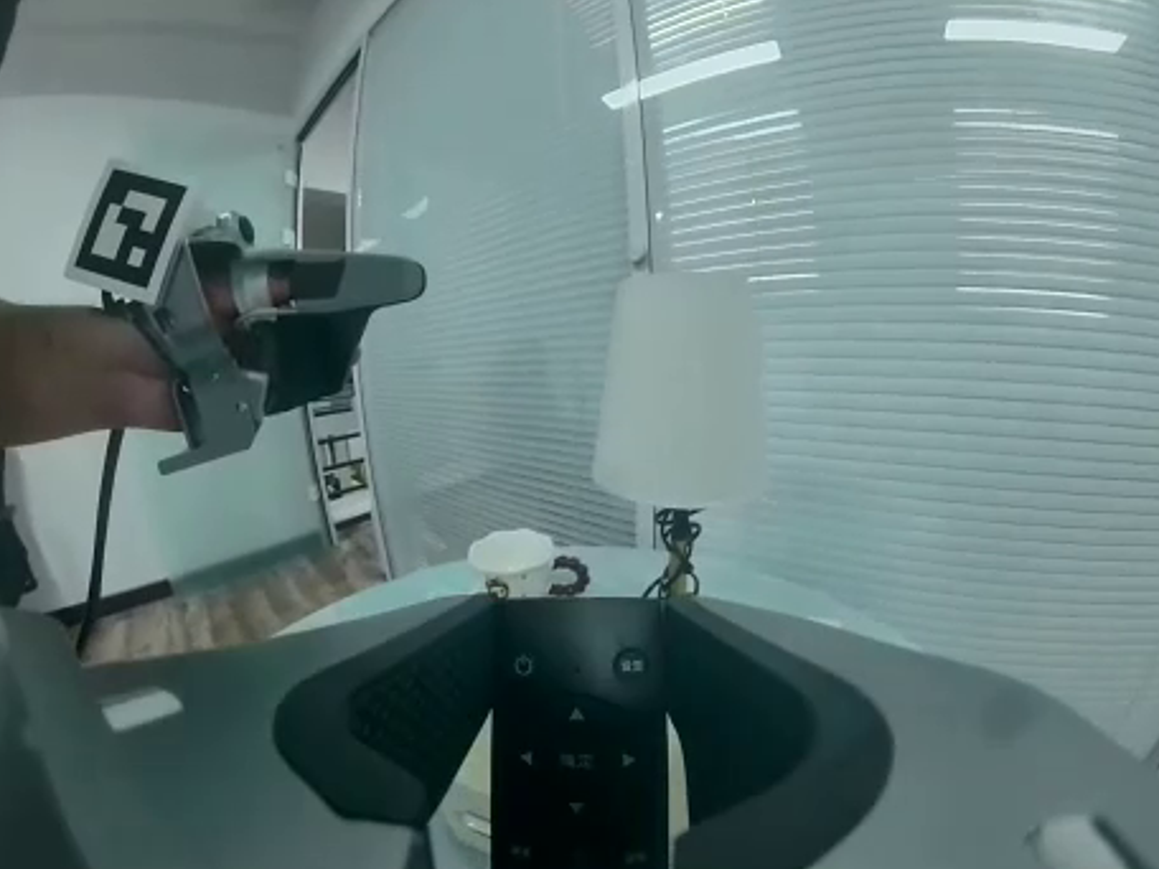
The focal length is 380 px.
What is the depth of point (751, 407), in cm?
27.1
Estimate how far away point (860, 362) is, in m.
0.42
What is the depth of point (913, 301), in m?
0.37
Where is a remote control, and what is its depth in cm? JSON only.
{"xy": [580, 727], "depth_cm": 8.0}
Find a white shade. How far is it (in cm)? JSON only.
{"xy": [682, 402], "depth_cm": 26.6}
